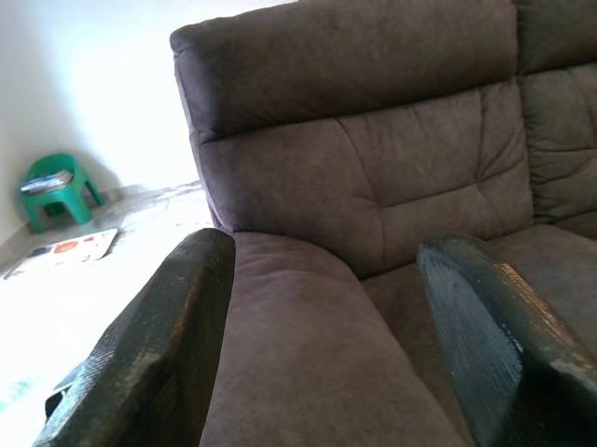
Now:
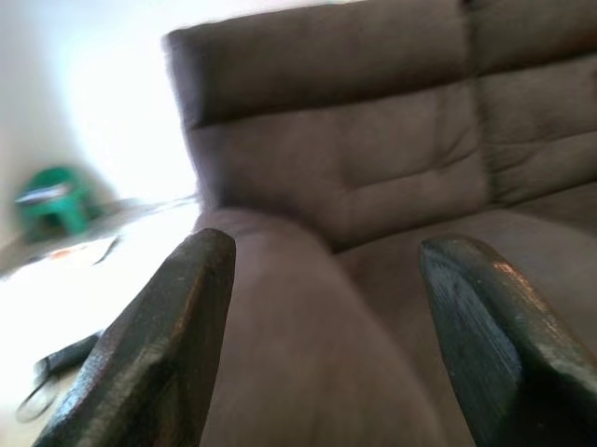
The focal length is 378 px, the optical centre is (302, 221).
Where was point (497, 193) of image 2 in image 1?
[544, 206]
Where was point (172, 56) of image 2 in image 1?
[179, 58]
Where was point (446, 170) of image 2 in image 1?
[488, 184]
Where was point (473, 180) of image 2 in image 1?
[517, 194]
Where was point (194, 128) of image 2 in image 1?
[205, 142]
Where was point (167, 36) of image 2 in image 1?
[175, 35]
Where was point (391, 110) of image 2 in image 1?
[428, 117]
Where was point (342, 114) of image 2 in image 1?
[374, 122]
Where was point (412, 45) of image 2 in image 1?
[456, 41]
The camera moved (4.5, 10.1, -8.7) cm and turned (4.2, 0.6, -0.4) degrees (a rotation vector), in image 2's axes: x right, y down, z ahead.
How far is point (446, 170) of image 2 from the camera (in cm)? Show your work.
Same point in image 1: (488, 184)
Lens distortion: small
Corrected for the turn = (488, 184) rotated by (-4.2, -0.6, 0.4) degrees = (482, 213)
Parallax in y = 213 - 170 = 43 px
Pixels from centre = 213 - 221 = -8 px
Depth = (focal length * move down - pixels from centre * move ahead) / parallax = (378 * 10.1 - (-8) * (-8.7)) / 43 = (3817.8 - 69.6) / 43 = 3748.2 / 43 = 87.2 cm
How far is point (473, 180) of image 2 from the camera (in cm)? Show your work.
Same point in image 1: (517, 194)
Lens distortion: small
Corrected for the turn = (517, 194) rotated by (-4.2, -0.6, 0.4) degrees = (511, 223)
Parallax in y = 223 - 180 = 43 px
Pixels from centre = 223 - 221 = 2 px
Depth = (focal length * move down - pixels from centre * move ahead) / parallax = (378 * 10.1 - 2 * (-8.7)) / 43 = (3817.8 - (-17.4)) / 43 = 3835.2 / 43 = 89.2 cm
